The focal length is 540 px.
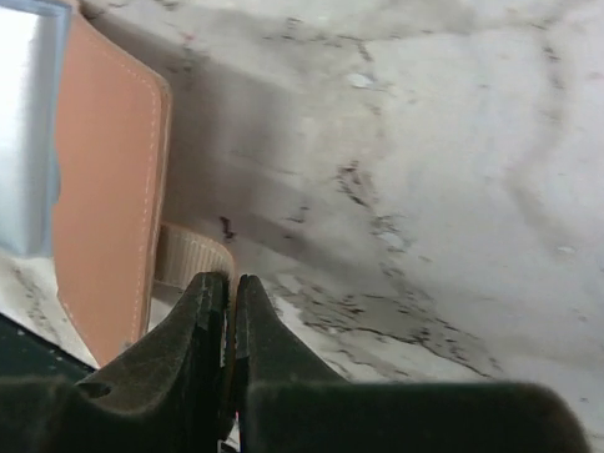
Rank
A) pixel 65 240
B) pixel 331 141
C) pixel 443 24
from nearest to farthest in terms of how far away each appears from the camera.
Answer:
pixel 443 24 < pixel 331 141 < pixel 65 240

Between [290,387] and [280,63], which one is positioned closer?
[290,387]

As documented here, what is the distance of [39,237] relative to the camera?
200 mm

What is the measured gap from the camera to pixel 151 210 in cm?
13.4

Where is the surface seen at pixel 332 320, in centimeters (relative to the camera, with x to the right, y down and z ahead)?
(0.9, 2.9, 17.3)

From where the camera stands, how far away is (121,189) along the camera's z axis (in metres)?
0.142

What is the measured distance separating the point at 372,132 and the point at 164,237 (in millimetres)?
65

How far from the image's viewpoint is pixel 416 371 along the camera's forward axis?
0.551ft

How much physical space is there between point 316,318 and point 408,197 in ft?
0.170

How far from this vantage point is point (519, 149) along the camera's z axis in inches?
5.26

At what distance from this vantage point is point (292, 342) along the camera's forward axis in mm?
94

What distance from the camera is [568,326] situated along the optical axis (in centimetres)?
14.5

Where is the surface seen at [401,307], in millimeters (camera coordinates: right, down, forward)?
(28, 24, 162)

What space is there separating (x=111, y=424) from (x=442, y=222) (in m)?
0.119

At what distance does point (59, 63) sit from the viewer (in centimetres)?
16.3

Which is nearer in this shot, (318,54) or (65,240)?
(318,54)

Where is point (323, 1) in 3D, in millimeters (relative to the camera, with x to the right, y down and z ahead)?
(5, -57, 137)

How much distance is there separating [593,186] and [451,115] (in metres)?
0.036

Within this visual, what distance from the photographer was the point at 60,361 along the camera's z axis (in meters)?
0.240

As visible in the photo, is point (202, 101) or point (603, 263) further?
point (202, 101)

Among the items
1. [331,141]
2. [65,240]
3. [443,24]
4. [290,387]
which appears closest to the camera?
[290,387]

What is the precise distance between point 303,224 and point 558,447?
5.24 inches

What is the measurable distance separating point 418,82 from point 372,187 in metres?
0.031
